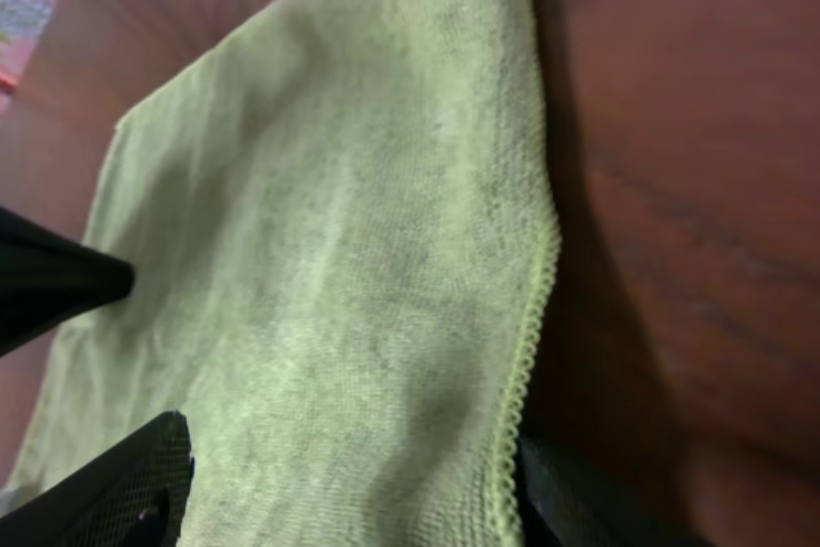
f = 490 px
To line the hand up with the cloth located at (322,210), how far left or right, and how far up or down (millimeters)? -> Left 7 millimeters and up 20 millimeters.
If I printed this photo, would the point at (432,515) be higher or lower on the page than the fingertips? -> Lower.
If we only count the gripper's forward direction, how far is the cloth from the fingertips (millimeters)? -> 92 millimeters.
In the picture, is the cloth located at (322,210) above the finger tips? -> Yes.
